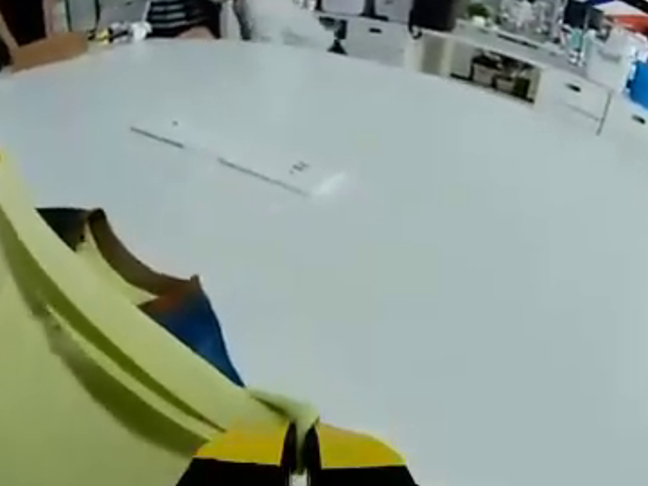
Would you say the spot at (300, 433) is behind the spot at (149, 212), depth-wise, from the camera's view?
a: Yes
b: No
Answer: b
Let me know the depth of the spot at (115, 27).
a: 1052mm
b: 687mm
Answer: a
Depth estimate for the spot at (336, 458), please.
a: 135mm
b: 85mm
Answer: b
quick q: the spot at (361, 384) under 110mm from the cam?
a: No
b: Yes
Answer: a
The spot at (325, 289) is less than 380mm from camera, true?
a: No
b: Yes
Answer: b
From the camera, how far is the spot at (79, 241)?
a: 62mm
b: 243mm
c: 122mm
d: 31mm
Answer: b
